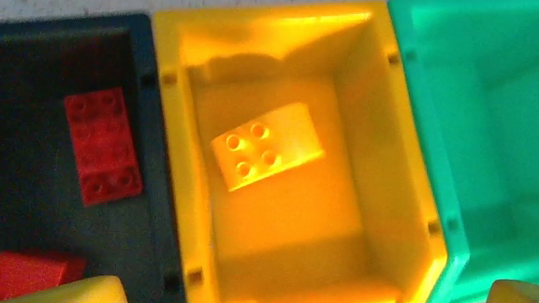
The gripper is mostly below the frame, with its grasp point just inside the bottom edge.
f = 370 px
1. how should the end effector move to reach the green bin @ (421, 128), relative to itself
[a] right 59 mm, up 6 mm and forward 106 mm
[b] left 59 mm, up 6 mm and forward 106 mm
a
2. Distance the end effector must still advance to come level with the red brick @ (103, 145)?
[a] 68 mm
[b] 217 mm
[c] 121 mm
c
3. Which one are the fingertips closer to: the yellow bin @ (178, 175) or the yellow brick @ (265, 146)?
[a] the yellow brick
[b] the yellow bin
b
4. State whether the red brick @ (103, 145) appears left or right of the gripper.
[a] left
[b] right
a
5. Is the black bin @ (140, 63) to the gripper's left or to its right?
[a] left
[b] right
a
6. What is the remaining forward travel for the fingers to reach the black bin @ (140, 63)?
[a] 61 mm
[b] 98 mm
b
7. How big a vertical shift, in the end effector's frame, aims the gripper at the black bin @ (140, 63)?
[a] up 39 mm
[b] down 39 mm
a
